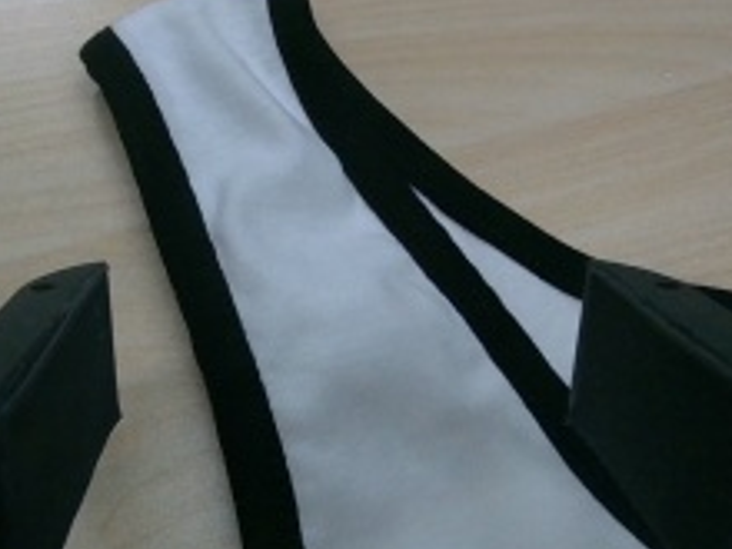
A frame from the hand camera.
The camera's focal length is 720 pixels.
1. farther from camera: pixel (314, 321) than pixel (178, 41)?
no
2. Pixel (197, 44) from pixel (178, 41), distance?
approximately 4 mm
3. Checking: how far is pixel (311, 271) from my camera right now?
approximately 136 mm
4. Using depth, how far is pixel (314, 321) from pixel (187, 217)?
approximately 31 mm
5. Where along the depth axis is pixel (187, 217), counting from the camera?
approximately 135 mm
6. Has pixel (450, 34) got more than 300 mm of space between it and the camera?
no
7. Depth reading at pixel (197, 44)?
approximately 155 mm
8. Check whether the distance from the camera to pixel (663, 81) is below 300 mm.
yes
